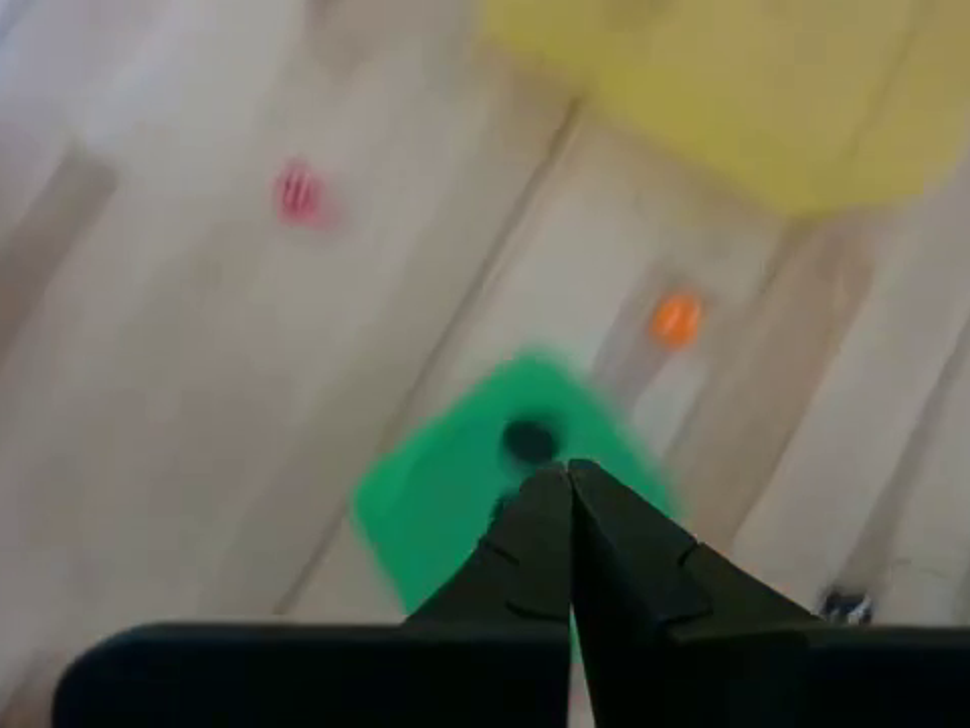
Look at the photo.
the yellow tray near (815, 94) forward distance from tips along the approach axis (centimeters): 20.6
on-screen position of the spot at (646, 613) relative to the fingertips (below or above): below
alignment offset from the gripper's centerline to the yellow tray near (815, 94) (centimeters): right: 12.0 and up: 7.2
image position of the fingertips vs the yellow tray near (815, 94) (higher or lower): lower
